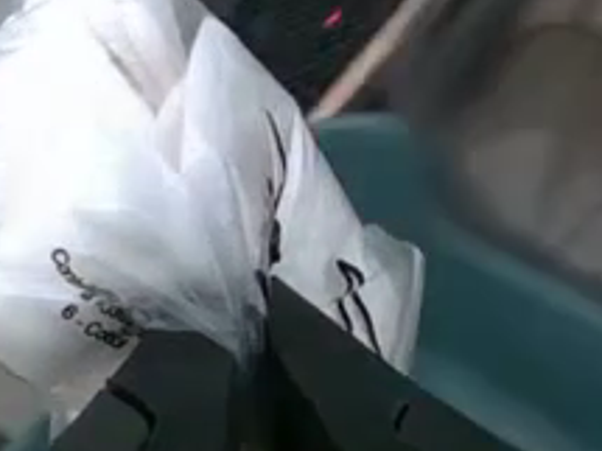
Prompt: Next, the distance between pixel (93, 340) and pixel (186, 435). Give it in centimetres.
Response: Straight line: 3.0 centimeters.

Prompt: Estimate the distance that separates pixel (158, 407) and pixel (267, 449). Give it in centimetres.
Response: It comes to 2.3 centimeters.

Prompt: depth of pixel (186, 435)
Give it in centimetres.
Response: It's about 6.8 centimeters away.

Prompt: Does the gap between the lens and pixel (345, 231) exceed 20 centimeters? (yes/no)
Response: no

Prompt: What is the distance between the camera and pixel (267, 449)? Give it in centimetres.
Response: It's roughly 9.2 centimeters from the lens.

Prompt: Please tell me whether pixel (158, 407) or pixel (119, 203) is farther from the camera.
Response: Pixel (119, 203) lies farther out.

